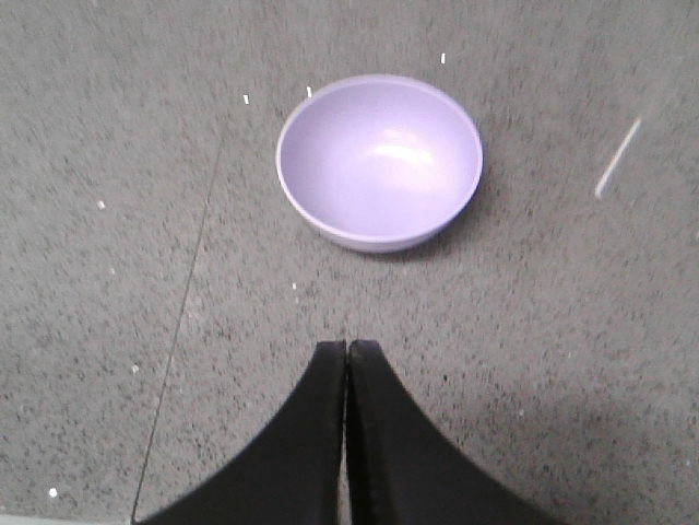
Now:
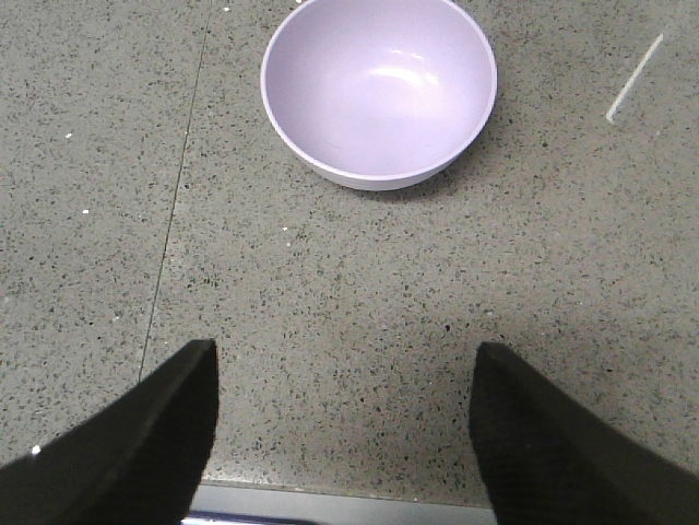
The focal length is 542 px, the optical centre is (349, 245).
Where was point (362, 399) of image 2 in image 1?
hidden
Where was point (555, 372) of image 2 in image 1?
[547, 420]
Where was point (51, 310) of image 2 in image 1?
[76, 359]
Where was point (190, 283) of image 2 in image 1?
[205, 336]
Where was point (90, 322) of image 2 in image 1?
[110, 371]
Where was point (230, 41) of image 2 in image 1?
[249, 125]
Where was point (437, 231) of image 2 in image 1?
[434, 289]
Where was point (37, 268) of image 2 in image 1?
[65, 322]
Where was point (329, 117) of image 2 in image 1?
[335, 188]
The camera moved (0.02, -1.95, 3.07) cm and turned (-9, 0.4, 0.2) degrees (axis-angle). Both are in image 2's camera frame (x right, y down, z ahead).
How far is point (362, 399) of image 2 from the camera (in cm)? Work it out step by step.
Match in image 1: hidden, so can't triangulate
Depth by eye ≈ 30.6 cm
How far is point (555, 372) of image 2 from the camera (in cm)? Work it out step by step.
Match in image 1: (547, 420)
Lens distortion: small
With the camera's turn undone = (547, 420) rotated by (9, -0.4, -0.2) degrees = (536, 329)
Parallax in y = 329 − 372 = -43 px
Pixels from centre = 329 − 245 = 84 px
Depth = (focal length × move down − pixels from centre × move ahead) / parallax = (542 × (-1.95) − 84 × 3.07) / (-43) = (-1056.9 − 257.88) / (-43) = -1314.78 / (-43) = 30.6 cm
